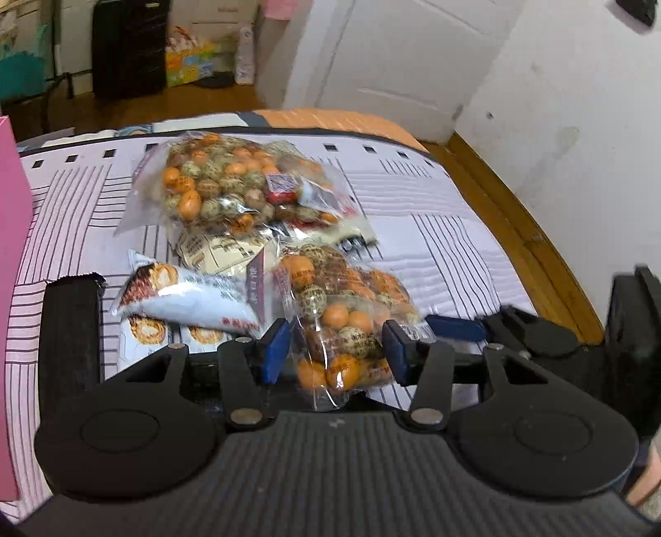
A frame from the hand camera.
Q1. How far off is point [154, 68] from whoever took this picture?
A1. approximately 99.2 cm

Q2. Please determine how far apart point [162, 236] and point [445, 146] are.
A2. approximately 167.1 cm

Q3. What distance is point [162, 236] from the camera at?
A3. approximately 22.4 cm

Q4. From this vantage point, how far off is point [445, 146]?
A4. approximately 158.3 cm

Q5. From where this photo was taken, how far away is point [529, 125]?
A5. approximately 111.7 cm

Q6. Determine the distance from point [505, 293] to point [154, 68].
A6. approximately 146.9 cm

